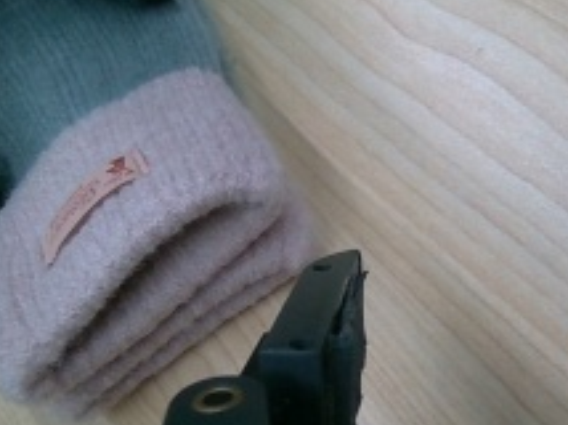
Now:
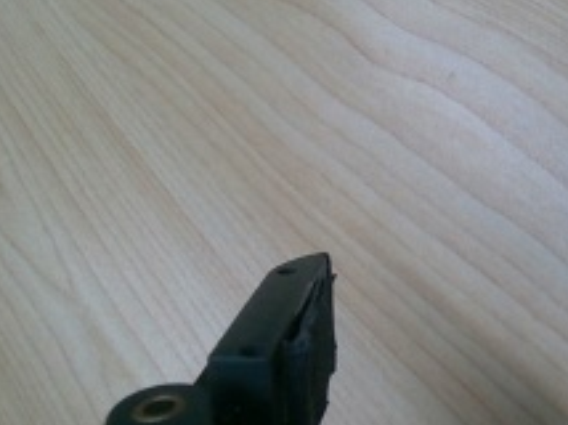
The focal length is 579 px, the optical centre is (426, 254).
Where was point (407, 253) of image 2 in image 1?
[438, 215]
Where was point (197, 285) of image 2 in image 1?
hidden
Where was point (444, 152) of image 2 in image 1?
[473, 122]
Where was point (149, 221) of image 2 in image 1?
hidden
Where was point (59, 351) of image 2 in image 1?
hidden
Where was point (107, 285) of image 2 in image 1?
hidden
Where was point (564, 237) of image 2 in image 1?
out of view
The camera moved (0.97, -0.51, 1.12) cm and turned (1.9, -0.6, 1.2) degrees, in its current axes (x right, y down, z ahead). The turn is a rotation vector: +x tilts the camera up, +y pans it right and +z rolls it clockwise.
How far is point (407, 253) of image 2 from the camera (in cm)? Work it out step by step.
Same point in image 1: (438, 215)
Lens distortion: small
With the camera's turn undone = (438, 215) rotated by (-1.9, 0.6, -1.2) degrees = (443, 234)
Shift in x = 443 - 407 = 36 px
Pixels from centre = 443 - 426 = 17 px
Depth = (focal length * move right - pixels from centre * move ahead) / shift = (579 * 0.97 - 17 * 1.12) / 36 = (561.63 - 19.04) / 36 = 542.59 / 36 = 15.1 cm
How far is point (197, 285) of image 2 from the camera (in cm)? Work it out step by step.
Same point in image 1: hidden, so can't triangulate
Depth ≈ 15.4 cm
